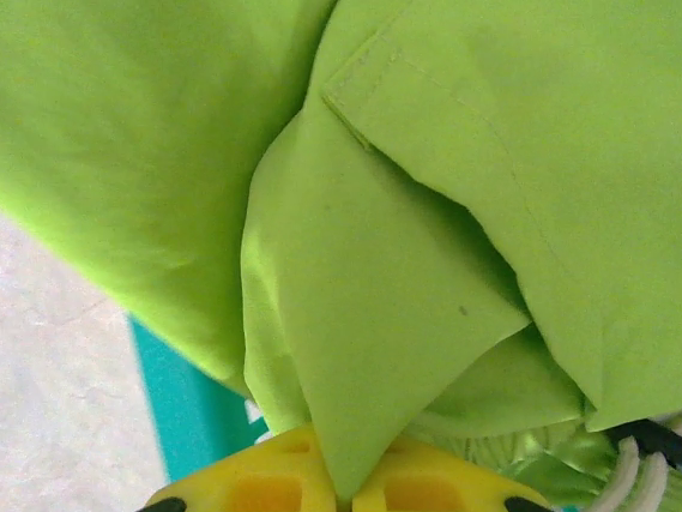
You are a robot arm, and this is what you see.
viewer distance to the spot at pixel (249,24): 86 mm.
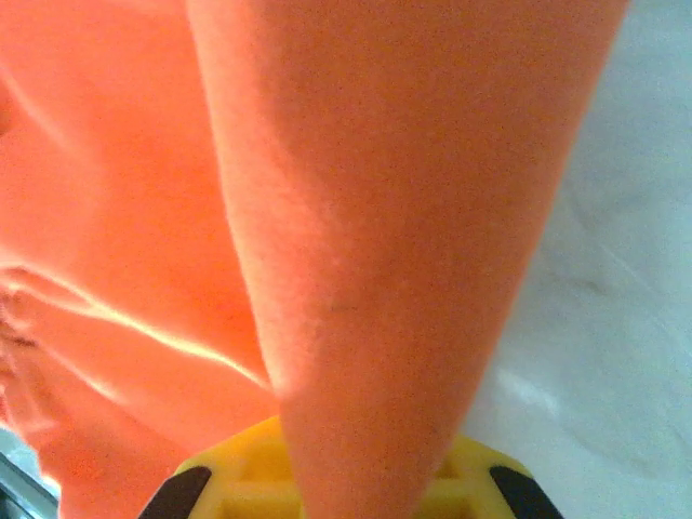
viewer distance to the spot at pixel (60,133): 132 mm.
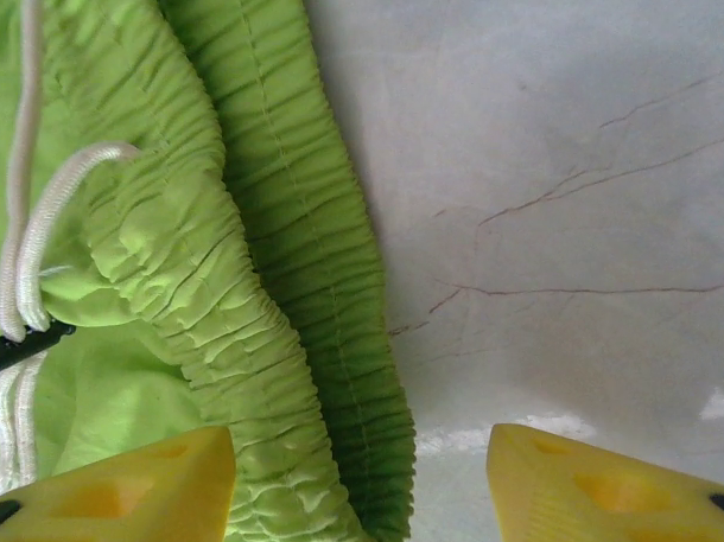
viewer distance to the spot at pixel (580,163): 88 mm.
